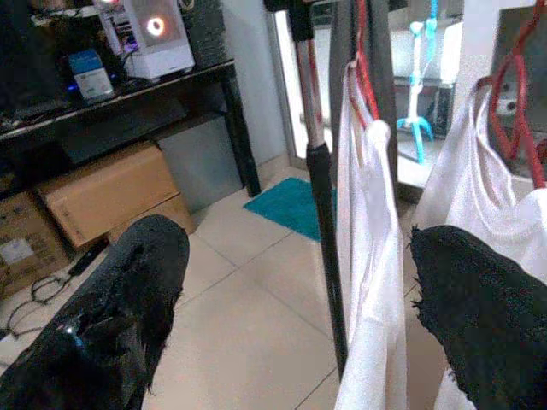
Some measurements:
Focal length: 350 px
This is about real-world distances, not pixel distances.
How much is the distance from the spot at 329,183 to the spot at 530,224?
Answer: 27 centimetres.
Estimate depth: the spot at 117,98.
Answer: 121 centimetres.
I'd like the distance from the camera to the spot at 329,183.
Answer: 47 centimetres.
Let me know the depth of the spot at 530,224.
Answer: 22 centimetres.
